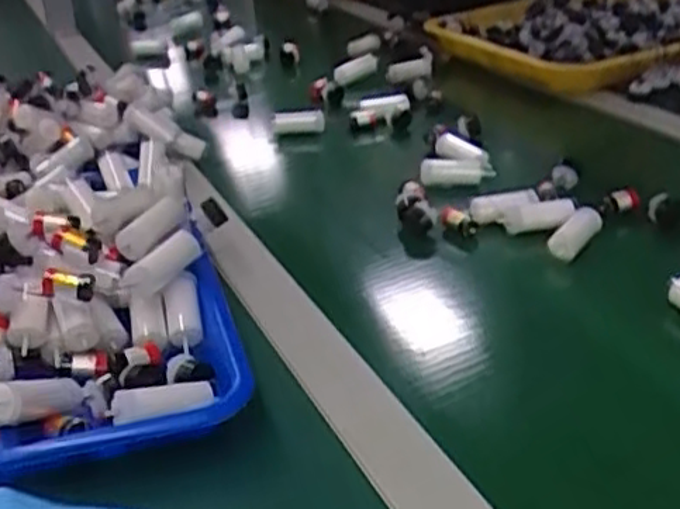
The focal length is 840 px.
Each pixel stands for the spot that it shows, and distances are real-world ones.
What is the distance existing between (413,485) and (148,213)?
1.040 feet

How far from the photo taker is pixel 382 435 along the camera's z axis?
66.0 cm

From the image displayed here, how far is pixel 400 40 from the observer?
3.716 feet

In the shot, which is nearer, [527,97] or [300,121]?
[300,121]

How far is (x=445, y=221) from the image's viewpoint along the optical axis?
632 millimetres

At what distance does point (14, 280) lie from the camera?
1.503 feet

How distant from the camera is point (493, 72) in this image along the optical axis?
3.260ft

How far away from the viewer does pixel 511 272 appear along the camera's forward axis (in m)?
0.639

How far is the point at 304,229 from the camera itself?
1.090 m

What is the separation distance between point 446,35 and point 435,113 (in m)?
0.158

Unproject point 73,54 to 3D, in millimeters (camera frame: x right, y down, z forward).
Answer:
(-359, -271, 1123)

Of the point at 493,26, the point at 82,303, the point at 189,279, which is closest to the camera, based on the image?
the point at 82,303

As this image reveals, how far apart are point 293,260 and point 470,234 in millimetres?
556

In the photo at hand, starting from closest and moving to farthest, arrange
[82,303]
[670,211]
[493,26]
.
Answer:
[82,303], [670,211], [493,26]

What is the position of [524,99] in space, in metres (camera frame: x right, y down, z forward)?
(0.221, -0.187, 1.022)

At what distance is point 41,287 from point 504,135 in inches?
29.95

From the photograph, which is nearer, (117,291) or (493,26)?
(117,291)

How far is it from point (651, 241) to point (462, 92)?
44.0cm

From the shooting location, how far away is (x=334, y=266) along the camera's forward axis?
116.2 centimetres

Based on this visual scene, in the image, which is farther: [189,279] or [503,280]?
[503,280]

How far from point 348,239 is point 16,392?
735 millimetres

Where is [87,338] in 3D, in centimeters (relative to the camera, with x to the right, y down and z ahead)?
(-13.8, 4.6, 45.5)

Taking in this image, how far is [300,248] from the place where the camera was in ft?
3.702
